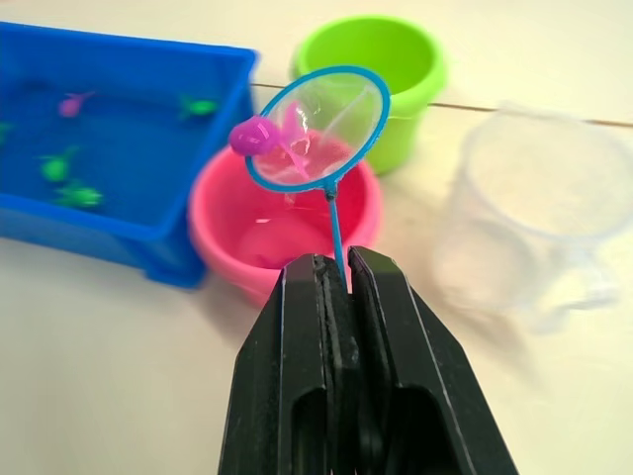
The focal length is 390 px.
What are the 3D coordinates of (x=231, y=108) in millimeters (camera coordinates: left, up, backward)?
(63, 94, -288)

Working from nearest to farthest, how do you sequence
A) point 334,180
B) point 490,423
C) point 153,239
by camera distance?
point 490,423 < point 334,180 < point 153,239

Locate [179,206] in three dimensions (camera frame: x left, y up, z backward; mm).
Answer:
(87, 18, -244)

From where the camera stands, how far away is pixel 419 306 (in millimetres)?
68

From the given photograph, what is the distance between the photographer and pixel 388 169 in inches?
13.20

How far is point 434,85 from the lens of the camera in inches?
10.95

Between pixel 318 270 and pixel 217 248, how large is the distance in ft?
0.50

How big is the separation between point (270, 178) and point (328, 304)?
121 millimetres

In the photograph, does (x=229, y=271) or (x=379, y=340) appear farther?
(x=229, y=271)

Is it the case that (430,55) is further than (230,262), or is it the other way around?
(430,55)

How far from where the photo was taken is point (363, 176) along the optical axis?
0.766 feet

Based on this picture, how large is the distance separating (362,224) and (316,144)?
60 mm

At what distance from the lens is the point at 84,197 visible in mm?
325

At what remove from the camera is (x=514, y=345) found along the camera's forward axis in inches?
10.32

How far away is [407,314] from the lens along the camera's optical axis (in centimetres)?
6.5

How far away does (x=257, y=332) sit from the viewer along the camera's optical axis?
0.217ft

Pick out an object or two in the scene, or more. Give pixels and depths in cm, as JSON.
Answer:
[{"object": "pink fish", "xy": [251, 136], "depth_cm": 19.6}]

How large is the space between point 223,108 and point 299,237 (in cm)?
11.2
